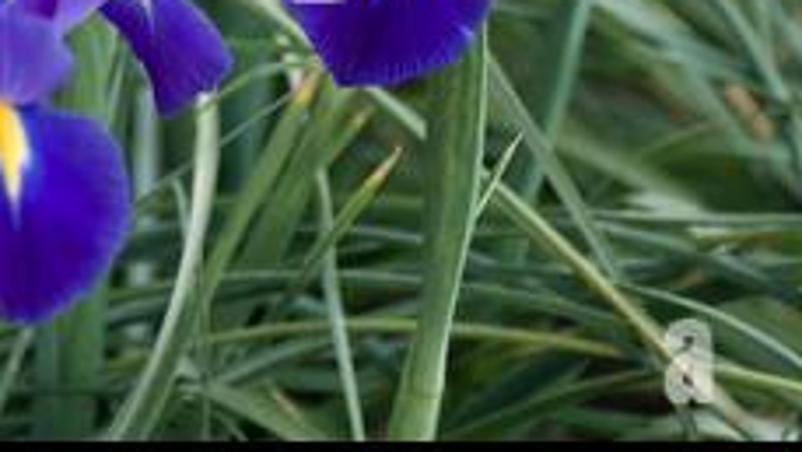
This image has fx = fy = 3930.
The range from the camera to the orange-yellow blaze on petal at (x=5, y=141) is 25.5 inches.
